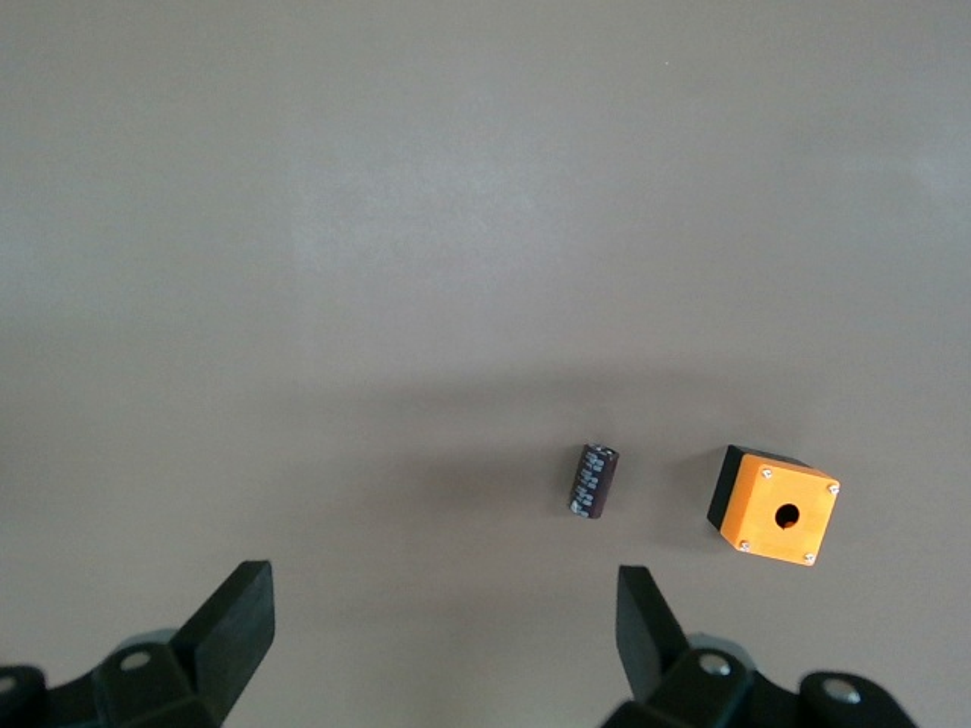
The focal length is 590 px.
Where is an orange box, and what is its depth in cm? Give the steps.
Location: (774, 501)
Edge pixels: (758, 554), (786, 458)
Size in pixels = sqrt((786 - 758)^2 + (554 - 458)^2) = 100 px
Physical size ≈ 8.4 cm
Depth = focal length * physical size / size in pixels = 590 * 8.4 / 100 = 49.6 cm
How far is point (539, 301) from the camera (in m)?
0.516
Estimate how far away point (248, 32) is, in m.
0.479
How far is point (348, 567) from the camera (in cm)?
55.0
